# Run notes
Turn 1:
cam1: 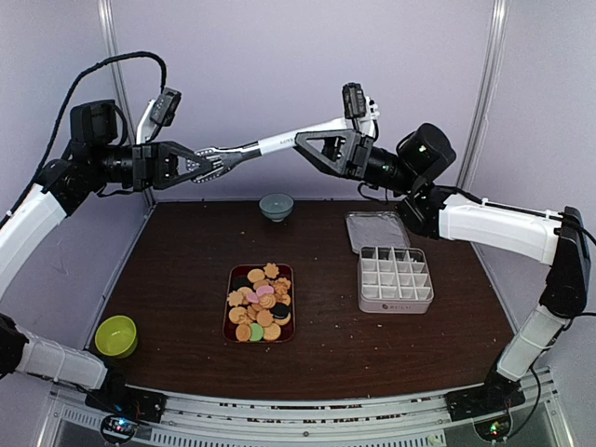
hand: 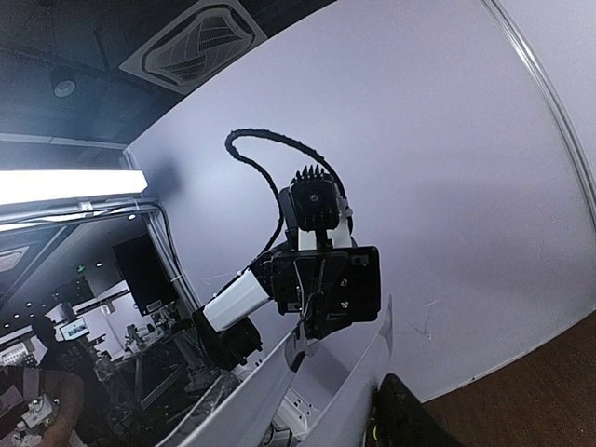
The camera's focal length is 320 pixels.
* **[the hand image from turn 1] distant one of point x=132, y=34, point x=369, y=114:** Point x=132, y=34.
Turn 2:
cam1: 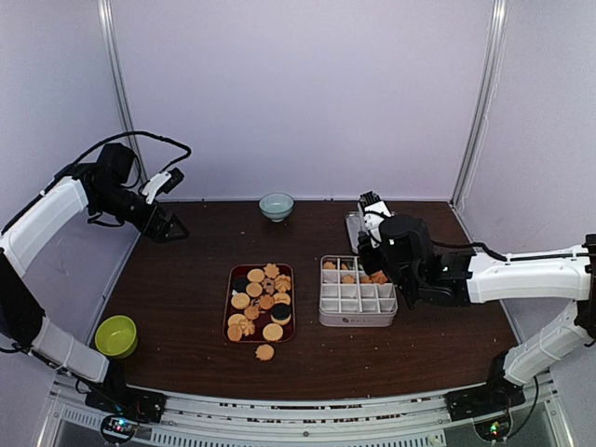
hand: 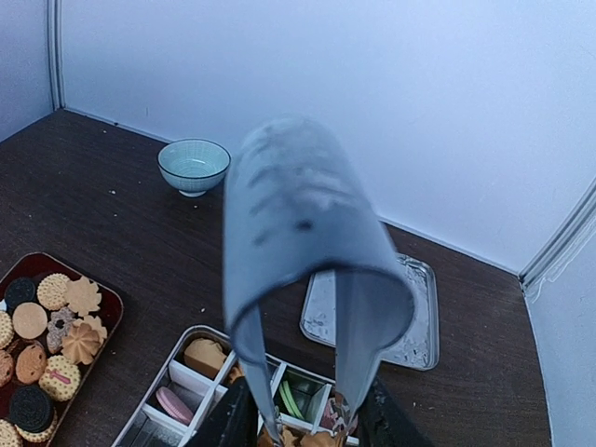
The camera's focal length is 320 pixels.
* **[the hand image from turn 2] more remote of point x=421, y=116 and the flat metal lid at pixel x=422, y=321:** Point x=421, y=116.
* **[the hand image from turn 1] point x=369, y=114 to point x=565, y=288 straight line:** 63.2 centimetres.
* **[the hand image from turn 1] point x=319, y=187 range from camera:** 25.1 centimetres.
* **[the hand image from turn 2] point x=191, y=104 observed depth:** 54.4 centimetres.
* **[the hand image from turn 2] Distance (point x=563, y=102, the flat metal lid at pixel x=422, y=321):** 42.4 centimetres.
